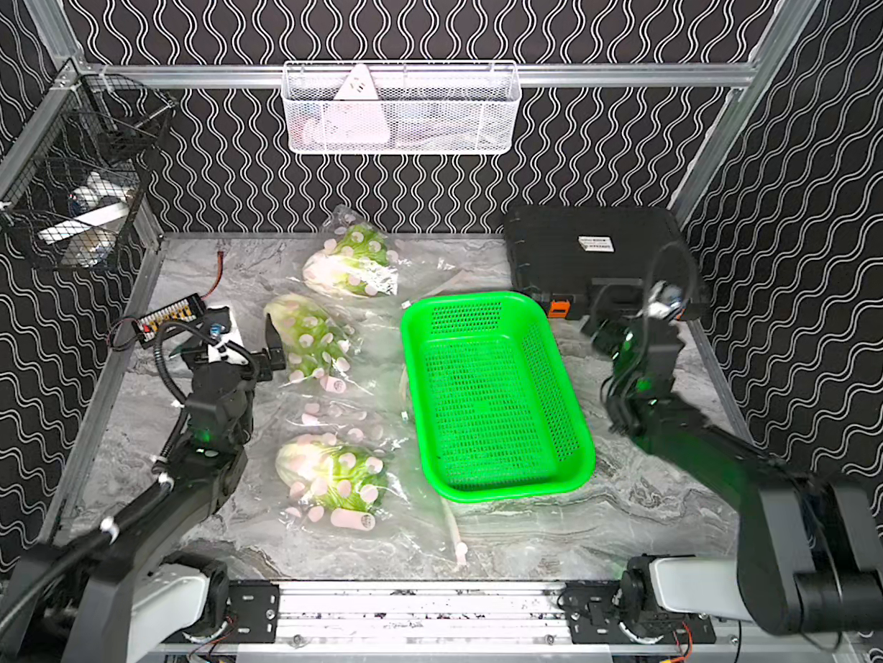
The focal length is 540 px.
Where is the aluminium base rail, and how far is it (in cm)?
(520, 610), 76.8 cm
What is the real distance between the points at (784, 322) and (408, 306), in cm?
62.2
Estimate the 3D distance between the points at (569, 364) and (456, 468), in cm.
30.8
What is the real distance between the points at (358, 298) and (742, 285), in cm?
72.2
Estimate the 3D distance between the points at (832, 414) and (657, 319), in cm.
33.8
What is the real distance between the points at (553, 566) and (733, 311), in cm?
60.3
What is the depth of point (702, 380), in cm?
99.9
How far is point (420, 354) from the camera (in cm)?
102.4
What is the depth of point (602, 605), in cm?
75.7
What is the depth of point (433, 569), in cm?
80.0
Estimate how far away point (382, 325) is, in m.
1.062
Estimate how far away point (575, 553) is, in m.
0.816
